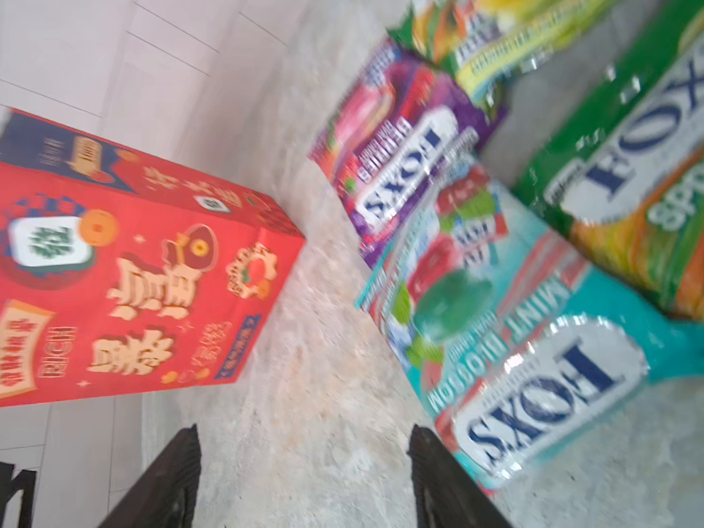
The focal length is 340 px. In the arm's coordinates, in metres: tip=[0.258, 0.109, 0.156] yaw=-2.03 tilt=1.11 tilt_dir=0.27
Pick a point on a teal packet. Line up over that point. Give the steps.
Teal packet: at (518, 362)
Going straight down, the gripper lands at: (493, 404)
Error right in the picture ≈ 0.014 m
Error up in the picture ≈ 0.019 m
Picture right, in the arm's axes = (cos(yaw), sin(yaw)) = (cos(-2.03), sin(-2.03)) = (-0.443, -0.896)
Picture up, in the arm's axes = (-sin(yaw), cos(yaw)) = (0.896, -0.443)
Move = error right × picture right + error up × picture up = 0.014 × (-0.443, -0.896) + 0.019 × (0.896, -0.443) = (0.011, -0.021) m
Target = tip + move = (0.258, 0.109) + (0.011, -0.021) = (0.269, 0.088) m
Distance to move = √(0.011² + (-0.021)²) = 0.024 m
Already lined up (within 0.02 m)? 0.024 ≥ 0.02, so no
